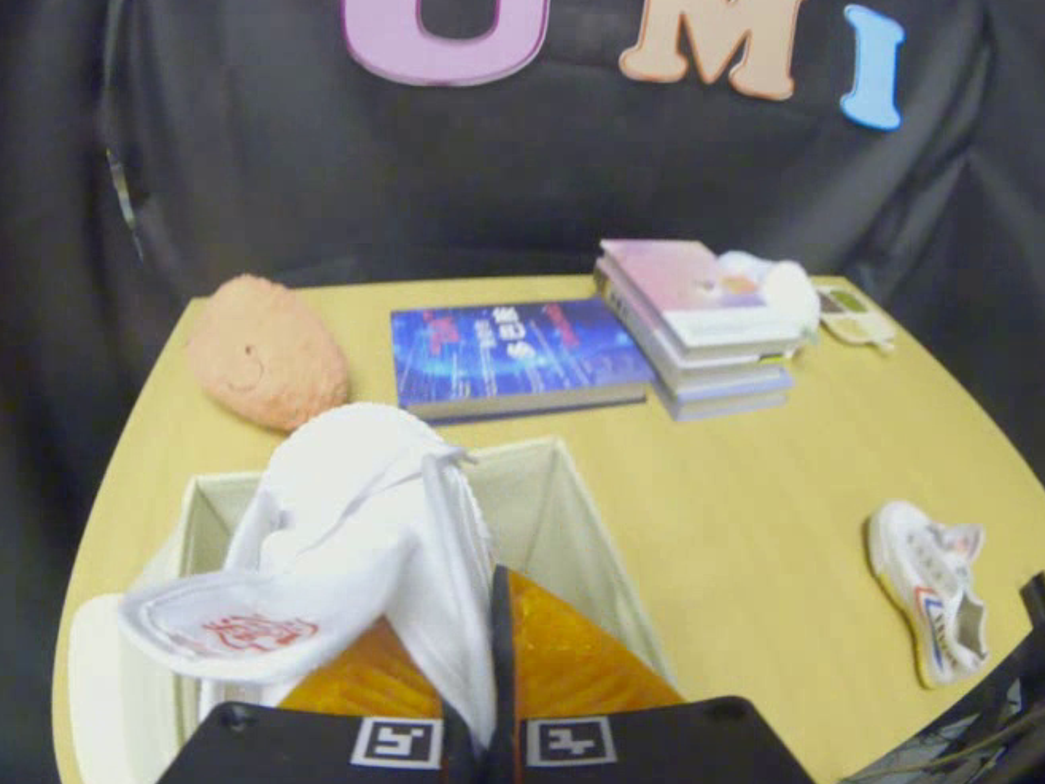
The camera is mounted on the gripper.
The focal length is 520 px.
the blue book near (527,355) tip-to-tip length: 261 millimeters
